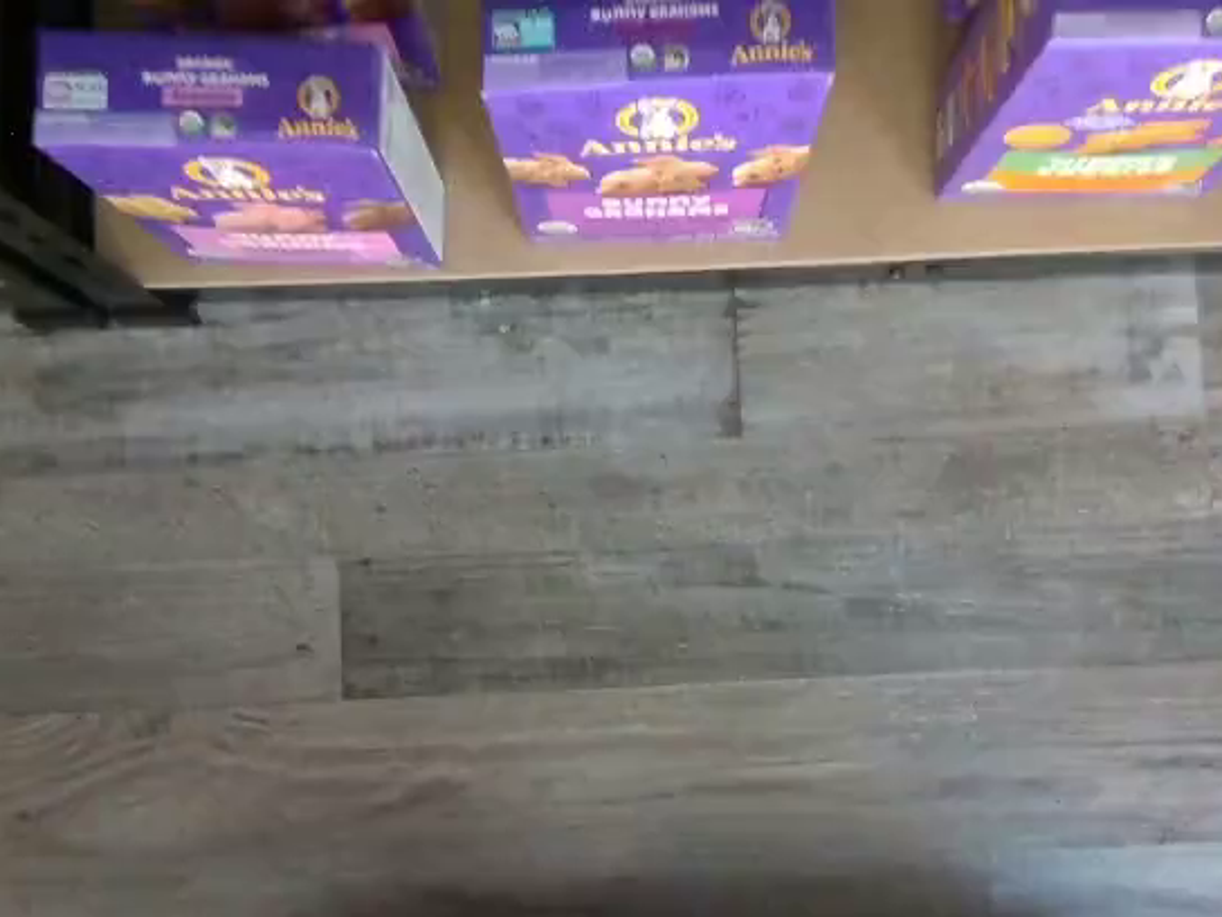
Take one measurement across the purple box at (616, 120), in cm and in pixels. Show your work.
Real span: about 13.6 cm
Edge pixels: (493, 120), (818, 120)
Span in pixels = 818 - 493 = 325 px
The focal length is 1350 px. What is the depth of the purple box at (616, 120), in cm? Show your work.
Depth = focal length * real span / span in pixels = 1350 * 13.6 / 325 = 56.5 cm
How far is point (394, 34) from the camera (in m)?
0.67
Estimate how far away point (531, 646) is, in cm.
78.6
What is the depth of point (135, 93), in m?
0.54
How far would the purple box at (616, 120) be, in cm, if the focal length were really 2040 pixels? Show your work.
Depth = focal length * real span / span in pixels = 2040 * 13.6 / 325 = 85.4 cm
